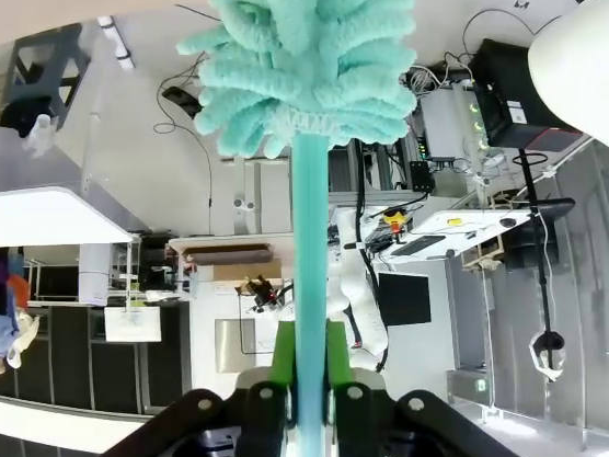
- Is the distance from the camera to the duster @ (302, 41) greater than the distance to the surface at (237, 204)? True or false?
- False
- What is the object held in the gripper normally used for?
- It is normally used for wiping dust off surfaces.
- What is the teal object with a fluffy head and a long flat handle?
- A duster
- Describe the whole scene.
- A gripper with green pads holds a teal fluffy item upright in the middle of the view. Behind it is a cluttered, lab-like room seen sideways, with white surfaces, cables, dark equipment and a pale floor. Some clothes or cloths hang at the left edge.
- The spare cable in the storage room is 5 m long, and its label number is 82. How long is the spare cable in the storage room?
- 5 m
